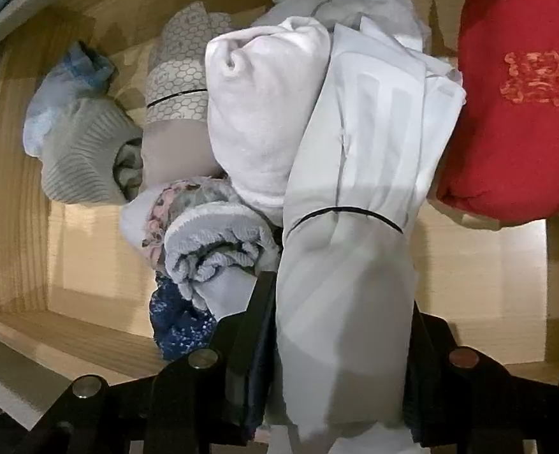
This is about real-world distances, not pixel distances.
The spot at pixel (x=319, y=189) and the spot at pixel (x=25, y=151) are 27.8 centimetres apart.
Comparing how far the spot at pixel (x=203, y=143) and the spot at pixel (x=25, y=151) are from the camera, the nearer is the spot at pixel (x=203, y=143).
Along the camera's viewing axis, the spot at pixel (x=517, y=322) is 16.4 centimetres out.
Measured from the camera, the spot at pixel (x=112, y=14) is 29.6 centimetres away.
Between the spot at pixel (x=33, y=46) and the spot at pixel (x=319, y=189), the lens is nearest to the spot at pixel (x=319, y=189).
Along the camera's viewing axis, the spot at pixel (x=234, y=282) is 16.8 centimetres out.
